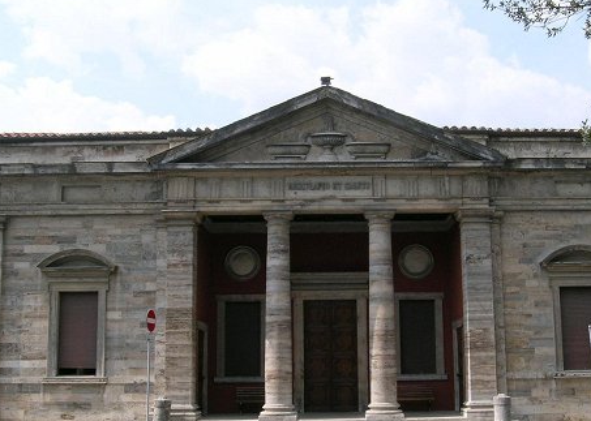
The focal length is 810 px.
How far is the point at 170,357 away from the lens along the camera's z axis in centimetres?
2093

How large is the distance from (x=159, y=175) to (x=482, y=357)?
9813mm

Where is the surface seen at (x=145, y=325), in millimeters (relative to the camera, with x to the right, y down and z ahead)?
(-3989, 3059, 21590)

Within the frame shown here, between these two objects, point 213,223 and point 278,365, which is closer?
point 278,365

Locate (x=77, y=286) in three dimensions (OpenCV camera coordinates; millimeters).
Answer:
(-5859, 2045, 21983)

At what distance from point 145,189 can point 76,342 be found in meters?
4.51

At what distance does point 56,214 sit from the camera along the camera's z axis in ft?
73.4

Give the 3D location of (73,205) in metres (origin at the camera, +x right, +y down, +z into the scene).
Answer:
(-6.03, -0.13, 22.35)

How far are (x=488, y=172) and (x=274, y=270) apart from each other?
20.7 feet

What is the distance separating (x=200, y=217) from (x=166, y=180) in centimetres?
133

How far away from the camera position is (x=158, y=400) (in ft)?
63.4

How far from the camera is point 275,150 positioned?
2189cm

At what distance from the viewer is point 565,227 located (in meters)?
21.7

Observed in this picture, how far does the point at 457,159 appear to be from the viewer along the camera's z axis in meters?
21.6

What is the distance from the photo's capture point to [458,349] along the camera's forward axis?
23088mm

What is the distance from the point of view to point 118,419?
21.1 metres

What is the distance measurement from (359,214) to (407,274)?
2822 mm

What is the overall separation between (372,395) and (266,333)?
124 inches

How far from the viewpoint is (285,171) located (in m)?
21.6
